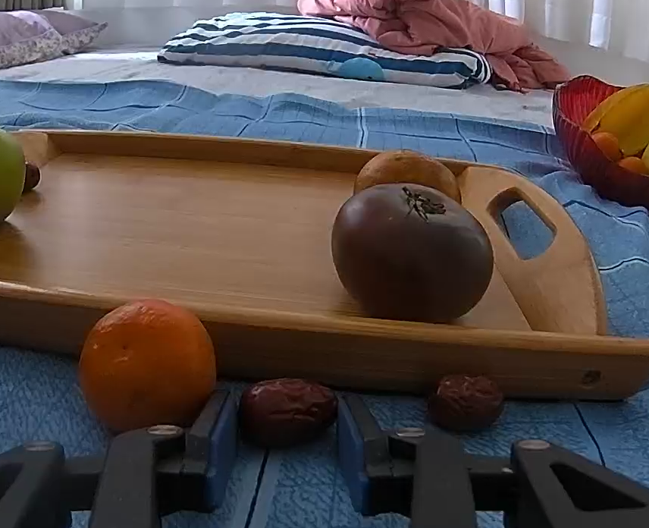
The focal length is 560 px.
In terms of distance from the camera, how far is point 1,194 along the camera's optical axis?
0.254 meters

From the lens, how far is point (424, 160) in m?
0.267

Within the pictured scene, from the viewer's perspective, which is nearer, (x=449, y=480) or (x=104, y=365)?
(x=449, y=480)

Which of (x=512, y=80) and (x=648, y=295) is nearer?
(x=648, y=295)

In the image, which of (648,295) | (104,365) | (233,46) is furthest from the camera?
(233,46)

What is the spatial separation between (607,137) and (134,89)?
1.730ft

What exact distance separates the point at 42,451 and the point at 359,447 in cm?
5.7

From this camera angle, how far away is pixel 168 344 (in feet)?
0.501

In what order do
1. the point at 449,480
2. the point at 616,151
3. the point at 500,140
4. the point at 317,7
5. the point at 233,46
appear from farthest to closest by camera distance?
the point at 317,7 > the point at 233,46 > the point at 500,140 > the point at 616,151 > the point at 449,480

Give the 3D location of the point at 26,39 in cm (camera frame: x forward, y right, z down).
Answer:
(126.3, -77.8, -59.8)

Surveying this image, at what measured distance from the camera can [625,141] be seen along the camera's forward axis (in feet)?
1.591

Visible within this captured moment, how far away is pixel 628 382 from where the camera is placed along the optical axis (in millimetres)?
189

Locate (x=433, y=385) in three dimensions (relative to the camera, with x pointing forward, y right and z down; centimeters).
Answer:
(18.9, 3.8, 4.1)

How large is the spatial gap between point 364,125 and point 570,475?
0.560 metres

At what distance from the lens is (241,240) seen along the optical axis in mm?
283

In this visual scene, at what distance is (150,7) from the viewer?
1615 millimetres

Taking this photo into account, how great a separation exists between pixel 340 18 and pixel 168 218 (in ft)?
3.543

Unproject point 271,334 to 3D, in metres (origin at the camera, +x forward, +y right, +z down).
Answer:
(0.181, -0.017, 0.023)

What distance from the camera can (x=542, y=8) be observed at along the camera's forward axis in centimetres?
150.0

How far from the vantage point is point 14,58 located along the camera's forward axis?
1.214 meters

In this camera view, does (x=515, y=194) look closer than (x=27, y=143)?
Yes

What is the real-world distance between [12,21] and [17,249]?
139.6cm

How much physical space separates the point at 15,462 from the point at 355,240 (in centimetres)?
15.6
